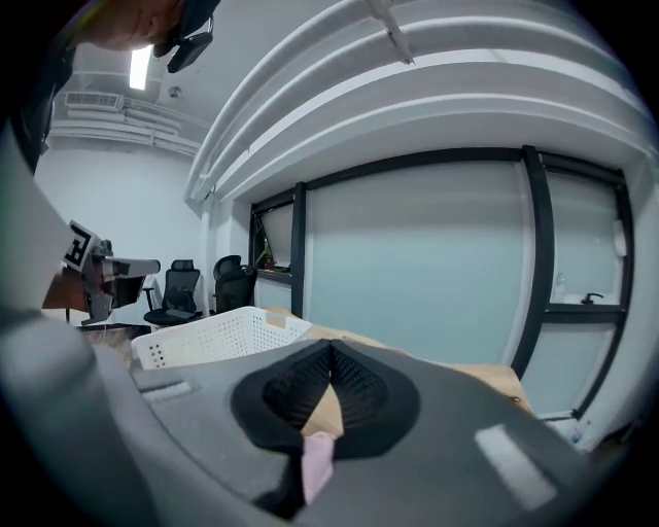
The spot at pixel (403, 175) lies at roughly 90.8 centimetres from the camera.
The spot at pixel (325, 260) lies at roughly 131.5 centimetres from the camera.
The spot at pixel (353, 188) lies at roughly 113.5 centimetres from the camera.
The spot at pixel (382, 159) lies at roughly 91.8 centimetres from the camera.
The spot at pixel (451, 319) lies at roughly 75.7 centimetres from the camera.
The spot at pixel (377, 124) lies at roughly 63.4 centimetres from the camera.
